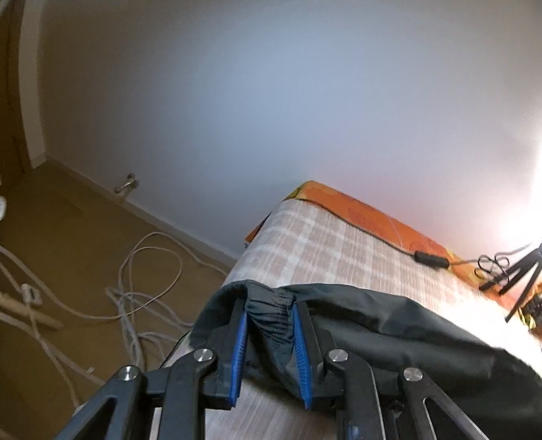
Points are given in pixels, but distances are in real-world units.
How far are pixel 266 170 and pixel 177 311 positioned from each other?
0.411 m

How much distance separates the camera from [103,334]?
0.448 metres

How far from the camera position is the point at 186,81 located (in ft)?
1.406

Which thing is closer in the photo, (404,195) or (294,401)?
(294,401)

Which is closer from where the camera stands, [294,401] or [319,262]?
[294,401]

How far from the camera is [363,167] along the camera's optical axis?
41.4 centimetres

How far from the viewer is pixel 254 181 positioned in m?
0.522

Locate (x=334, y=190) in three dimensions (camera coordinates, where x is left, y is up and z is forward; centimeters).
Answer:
(-12.1, 5.8, 45.6)

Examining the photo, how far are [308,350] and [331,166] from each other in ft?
1.315

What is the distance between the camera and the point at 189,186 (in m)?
0.597

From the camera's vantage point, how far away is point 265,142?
45.9 cm

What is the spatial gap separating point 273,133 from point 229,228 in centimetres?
28.6

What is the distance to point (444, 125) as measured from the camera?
0.307m

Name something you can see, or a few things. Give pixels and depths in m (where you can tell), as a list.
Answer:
- dark grey fabric pants (411, 336)
- orange patterned sheet (354, 211): 0.412 m
- beige checked bed cover (330, 251): 0.318 m
- black tripod (531, 279)
- white wall (270, 94): 0.398 m

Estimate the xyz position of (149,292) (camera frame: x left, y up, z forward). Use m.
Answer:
(0.323, -0.188, 0.576)

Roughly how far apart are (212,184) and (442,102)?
50.5 centimetres

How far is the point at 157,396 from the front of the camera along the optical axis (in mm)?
57

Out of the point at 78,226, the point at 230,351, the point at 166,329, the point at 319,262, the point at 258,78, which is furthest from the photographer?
the point at 78,226
